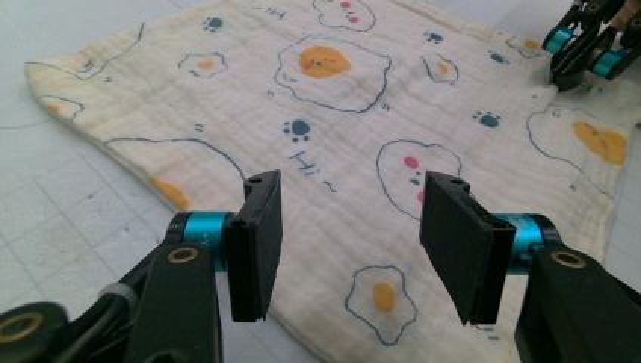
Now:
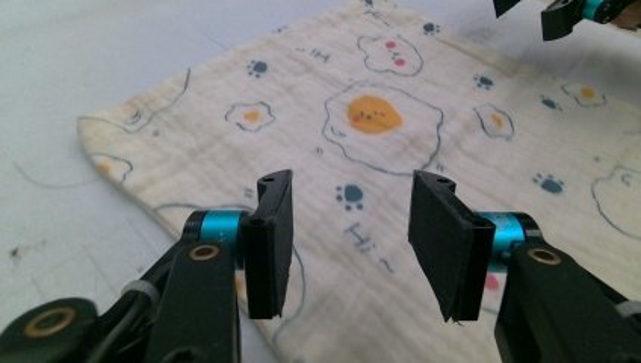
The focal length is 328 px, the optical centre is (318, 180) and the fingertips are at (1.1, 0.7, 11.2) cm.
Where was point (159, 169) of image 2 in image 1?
[110, 109]
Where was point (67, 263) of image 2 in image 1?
[16, 192]
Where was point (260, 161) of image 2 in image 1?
[211, 100]
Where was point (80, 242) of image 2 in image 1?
[30, 174]
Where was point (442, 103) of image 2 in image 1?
[391, 52]
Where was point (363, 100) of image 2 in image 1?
[315, 50]
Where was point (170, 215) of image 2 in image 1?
[120, 147]
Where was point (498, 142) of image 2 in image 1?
[442, 86]
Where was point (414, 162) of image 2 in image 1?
[361, 101]
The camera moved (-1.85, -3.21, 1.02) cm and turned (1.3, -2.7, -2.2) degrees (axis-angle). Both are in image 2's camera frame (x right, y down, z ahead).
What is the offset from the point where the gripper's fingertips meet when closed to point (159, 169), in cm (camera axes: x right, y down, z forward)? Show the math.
In image 1: (110, 109)
Lens distortion: small
With the camera's turn undone = (110, 109) rotated by (-1.3, 2.7, 2.2) degrees = (135, 111)
Shift in y = 111 - 169 = -58 px
Pixels from centre = 111 - 180 = -69 px
Depth = (focal length * move down - pixels from centre * move ahead) / shift = (328 * (-3.21) - (-69) * 1.02) / (-58) = (-1052.88 - (-70.38)) / (-58) = -982.5 / (-58) = 16.9 cm
Right of the camera = (x - centre x) * depth / focal length = (159 - 318) * 16.9 / 328 = -8.2 cm
Down from the camera = (y - centre y) * depth / focal length = (169 - 180) * 16.9 / 328 = -0.6 cm
From the fingertips = (right, down, depth) - fingertips = (-8.2, -0.6, 16.9) - (1.1, 0.7, 11.2) = (-9.3, -1.3, 5.7) cm
Between the fingers? no
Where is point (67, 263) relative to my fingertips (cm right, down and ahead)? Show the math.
In image 1: (16, 192)
Lens distortion: small
With the camera's turn undone = (16, 192) rotated by (-1.3, 2.7, 2.2) degrees = (43, 188)
Shift in y = 188 - 263 = -75 px
Pixels from centre = 188 - 180 = 8 px
Depth = (focal length * move down - pixels from centre * move ahead) / shift = (328 * (-3.21) - 8 * 1.02) / (-75) = (-1052.88 - 8.16) / (-75) = -1061.04 / (-75) = 14.1 cm
Right of the camera = (x - centre x) * depth / focal length = (67 - 318) * 14.1 / 328 = -10.8 cm
Down from the camera = (y - centre y) * depth / focal length = (263 - 180) * 14.1 / 328 = 3.6 cm
From the fingertips = (right, down, depth) - fingertips = (-10.8, 3.6, 14.1) - (1.1, 0.7, 11.2) = (-11.9, 2.9, 2.9) cm
Between the fingers? no
